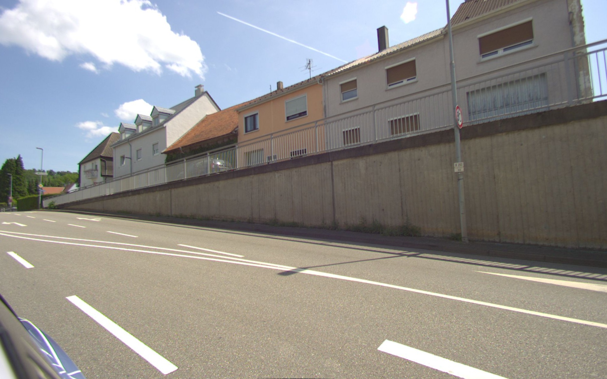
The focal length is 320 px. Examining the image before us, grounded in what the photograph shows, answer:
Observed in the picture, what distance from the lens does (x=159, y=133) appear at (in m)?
34.2

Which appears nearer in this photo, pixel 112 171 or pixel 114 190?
pixel 114 190

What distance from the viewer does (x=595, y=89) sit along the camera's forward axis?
22.5 ft

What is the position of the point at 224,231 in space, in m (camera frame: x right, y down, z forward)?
(-3.05, 1.73, 12.93)

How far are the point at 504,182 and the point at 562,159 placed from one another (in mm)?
1224

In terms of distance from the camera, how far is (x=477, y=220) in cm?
824

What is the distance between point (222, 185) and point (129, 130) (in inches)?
1226

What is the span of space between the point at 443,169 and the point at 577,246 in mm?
3304

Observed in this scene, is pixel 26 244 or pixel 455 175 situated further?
pixel 26 244

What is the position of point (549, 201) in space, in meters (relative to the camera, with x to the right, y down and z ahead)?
(5.80, 0.29, 7.29)

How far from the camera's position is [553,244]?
23.6 ft

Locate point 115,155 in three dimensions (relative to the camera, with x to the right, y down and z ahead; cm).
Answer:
(-2397, -417, 4130)

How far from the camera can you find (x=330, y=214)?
1134 centimetres

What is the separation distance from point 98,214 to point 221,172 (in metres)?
14.2

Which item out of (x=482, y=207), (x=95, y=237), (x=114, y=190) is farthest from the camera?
(x=114, y=190)

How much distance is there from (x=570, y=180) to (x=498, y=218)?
5.36 ft

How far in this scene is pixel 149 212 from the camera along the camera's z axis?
68.8 ft

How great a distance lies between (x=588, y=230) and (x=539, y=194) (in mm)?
1121

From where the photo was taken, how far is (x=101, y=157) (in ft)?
144

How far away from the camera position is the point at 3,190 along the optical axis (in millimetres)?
76420

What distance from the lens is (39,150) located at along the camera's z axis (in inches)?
1696

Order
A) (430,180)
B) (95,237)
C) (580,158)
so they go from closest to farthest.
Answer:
1. (580,158)
2. (430,180)
3. (95,237)

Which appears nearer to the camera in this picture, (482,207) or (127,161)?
(482,207)
